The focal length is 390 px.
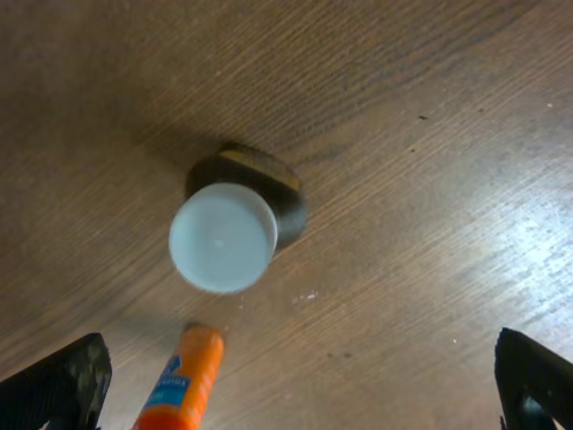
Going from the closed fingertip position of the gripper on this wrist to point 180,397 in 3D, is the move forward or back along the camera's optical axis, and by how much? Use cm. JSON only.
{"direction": "forward", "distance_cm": 8.3}

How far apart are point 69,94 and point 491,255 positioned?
24.9cm

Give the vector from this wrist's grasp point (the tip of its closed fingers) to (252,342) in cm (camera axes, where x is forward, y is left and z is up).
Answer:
(14.4, 2.1, -4.4)

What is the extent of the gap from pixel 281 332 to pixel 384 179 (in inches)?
4.33

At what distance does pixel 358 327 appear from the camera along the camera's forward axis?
23.4cm

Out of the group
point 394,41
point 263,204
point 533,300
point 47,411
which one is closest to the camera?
point 47,411

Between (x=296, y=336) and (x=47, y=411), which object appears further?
(x=296, y=336)

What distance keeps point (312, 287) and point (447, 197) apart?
0.299 ft

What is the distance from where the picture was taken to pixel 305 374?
24.3cm

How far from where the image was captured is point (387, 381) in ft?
0.794

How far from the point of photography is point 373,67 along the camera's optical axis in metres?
0.198

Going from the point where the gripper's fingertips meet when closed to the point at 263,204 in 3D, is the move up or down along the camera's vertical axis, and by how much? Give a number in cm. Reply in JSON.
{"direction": "up", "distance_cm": 3.7}

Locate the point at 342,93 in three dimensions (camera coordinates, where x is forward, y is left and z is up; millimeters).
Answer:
(201, -29, 63)

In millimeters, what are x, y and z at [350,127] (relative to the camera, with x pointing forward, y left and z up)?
(205, -34, 47)

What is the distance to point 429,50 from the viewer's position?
0.195 metres

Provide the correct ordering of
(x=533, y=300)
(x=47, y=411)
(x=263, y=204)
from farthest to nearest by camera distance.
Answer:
1. (x=533, y=300)
2. (x=263, y=204)
3. (x=47, y=411)

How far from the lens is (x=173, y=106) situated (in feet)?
0.676

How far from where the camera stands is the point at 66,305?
23.7 cm

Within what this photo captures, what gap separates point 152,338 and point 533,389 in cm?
21.3

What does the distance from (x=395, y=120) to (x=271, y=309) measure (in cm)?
12.9

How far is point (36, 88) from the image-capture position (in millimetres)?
207

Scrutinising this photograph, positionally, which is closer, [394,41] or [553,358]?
[553,358]

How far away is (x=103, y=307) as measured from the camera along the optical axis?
0.776ft

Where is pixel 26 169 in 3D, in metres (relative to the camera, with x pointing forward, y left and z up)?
(0.217, 0.146, 0.026)

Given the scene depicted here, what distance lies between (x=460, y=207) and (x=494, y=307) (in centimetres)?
6.6

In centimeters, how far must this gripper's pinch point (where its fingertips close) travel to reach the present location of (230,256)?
3.0

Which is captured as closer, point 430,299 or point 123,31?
point 123,31
